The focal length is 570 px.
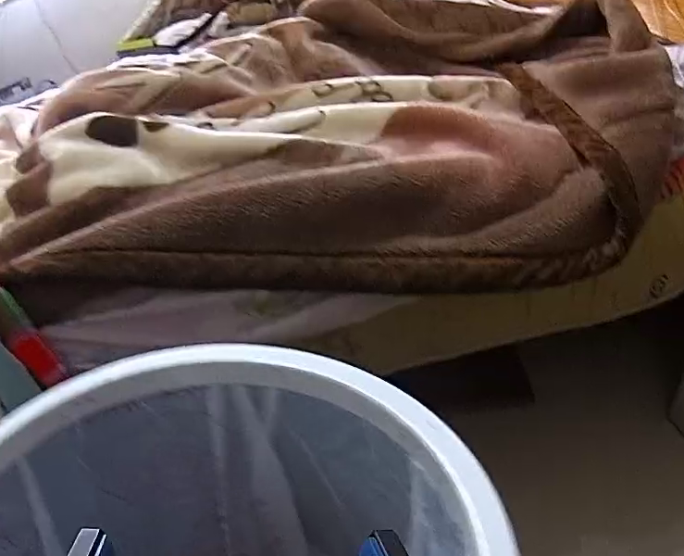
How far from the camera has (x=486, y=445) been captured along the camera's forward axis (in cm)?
81.0

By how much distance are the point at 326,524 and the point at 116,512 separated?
108 mm

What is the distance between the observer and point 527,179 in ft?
1.850

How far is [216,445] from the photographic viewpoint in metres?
0.259

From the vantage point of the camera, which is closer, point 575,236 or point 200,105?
point 575,236

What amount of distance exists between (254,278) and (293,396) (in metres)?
0.257

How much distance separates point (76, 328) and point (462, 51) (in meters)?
0.713

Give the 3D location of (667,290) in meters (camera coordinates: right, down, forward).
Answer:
(0.448, -0.008, 0.692)

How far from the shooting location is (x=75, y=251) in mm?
471

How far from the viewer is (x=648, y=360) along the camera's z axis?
94.7 cm

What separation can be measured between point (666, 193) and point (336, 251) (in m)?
0.443

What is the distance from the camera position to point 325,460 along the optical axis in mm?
246

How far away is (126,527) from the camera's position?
0.830 ft

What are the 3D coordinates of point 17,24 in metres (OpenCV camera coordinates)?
(-1.386, -1.263, 2.146)

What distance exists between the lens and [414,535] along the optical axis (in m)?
0.209

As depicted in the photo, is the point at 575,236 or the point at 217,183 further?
the point at 217,183

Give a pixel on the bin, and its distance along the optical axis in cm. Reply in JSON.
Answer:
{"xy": [466, 485], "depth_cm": 17.6}

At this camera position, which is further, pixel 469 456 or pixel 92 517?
pixel 92 517
